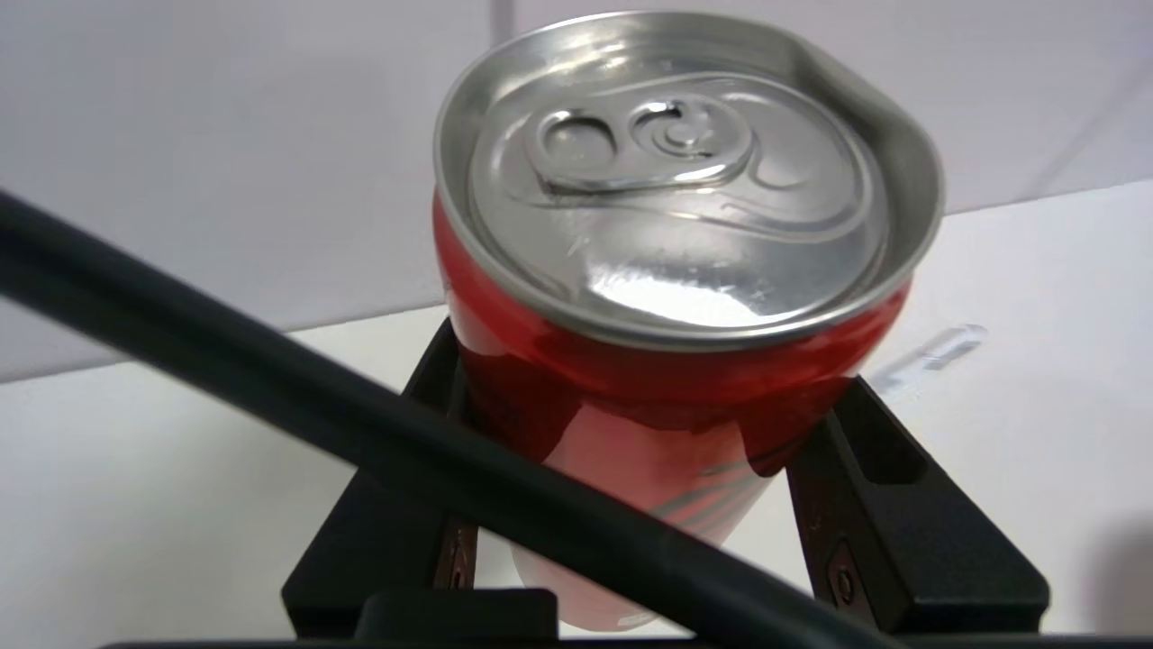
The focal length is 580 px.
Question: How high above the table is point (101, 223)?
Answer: Relative to the table, the height of point (101, 223) is 4 inches.

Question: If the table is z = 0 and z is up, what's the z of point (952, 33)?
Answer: Relative to the table, the height of point (952, 33) is 6 inches.

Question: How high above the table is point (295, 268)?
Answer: Measured up from the table, point (295, 268) is at 2 inches.

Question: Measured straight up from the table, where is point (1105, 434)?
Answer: Measured up from the table, point (1105, 434) is at 0 inches.

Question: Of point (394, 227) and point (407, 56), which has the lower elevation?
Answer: Of point (394, 227) and point (407, 56), point (394, 227) is lower.

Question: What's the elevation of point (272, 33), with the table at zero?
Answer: Point (272, 33) is 7 inches above the table.

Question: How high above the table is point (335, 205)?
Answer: Point (335, 205) is 3 inches above the table.

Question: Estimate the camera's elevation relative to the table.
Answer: The camera is 11 inches above the table.

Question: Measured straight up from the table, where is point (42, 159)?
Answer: Measured up from the table, point (42, 159) is at 5 inches.

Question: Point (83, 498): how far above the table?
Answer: Relative to the table, the height of point (83, 498) is 0 inches.

